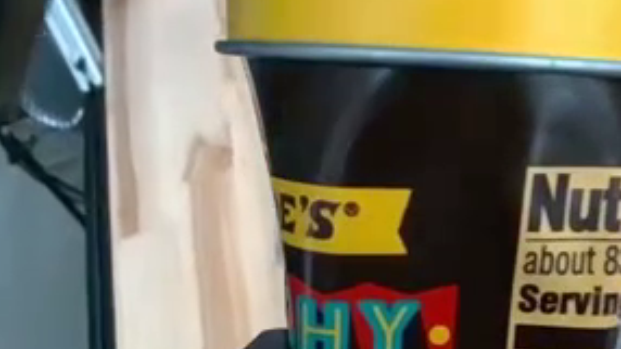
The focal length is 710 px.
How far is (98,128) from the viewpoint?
1.732 feet

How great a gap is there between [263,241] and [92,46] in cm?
22.3

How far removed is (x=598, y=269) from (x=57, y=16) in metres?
0.536

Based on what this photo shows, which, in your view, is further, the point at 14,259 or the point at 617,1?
the point at 14,259

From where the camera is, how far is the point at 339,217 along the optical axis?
2.42 inches

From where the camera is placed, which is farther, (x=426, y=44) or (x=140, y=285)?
(x=140, y=285)

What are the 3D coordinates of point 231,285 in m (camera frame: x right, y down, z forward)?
(-0.048, 0.068, 0.432)

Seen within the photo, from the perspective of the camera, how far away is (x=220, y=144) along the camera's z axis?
477 mm

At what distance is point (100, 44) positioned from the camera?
562 mm

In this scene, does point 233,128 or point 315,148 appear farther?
point 233,128

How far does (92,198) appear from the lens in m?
0.506

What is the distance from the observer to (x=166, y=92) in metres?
0.515

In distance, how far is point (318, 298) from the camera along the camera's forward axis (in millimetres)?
64

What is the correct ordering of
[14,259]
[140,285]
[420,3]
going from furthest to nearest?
1. [14,259]
2. [140,285]
3. [420,3]

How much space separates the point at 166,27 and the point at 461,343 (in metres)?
0.507

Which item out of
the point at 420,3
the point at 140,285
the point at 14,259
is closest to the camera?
the point at 420,3

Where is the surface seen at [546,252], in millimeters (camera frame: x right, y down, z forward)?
(20, 7, 60)

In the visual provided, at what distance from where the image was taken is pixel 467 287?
0.061 m

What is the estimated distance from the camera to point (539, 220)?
59 millimetres

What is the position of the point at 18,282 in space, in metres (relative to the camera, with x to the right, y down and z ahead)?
(-0.669, 0.251, 1.648)

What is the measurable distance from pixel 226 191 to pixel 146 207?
0.061 metres
